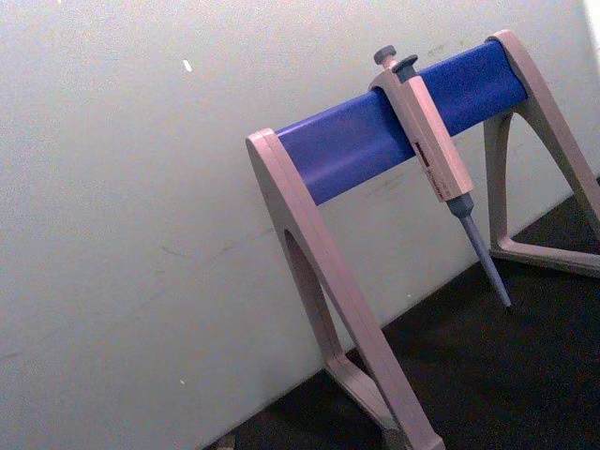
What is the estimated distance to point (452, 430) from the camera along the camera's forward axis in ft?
0.829

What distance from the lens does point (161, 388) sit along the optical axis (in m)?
0.379

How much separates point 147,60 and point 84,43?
0.054 meters

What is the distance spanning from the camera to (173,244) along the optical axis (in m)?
0.364

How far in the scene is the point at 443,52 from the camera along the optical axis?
1.405 ft

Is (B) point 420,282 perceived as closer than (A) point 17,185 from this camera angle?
No

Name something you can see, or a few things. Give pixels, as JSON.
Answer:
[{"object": "pipette", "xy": [436, 151]}, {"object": "stand", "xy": [375, 141]}]

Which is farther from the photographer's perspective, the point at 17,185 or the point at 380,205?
the point at 380,205

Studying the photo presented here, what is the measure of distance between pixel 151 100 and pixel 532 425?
39.2 centimetres

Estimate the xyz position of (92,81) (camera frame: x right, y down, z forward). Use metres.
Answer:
(-0.190, -0.126, 0.333)

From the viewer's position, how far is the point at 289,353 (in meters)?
0.415

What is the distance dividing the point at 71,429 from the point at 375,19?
1.717 feet

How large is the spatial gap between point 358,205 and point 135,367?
287mm

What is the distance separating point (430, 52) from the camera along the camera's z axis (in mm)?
424

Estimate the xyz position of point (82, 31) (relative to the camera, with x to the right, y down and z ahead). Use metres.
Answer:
(-0.198, -0.170, 0.331)

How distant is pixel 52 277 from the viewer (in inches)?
13.20

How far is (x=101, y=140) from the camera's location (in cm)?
33.6
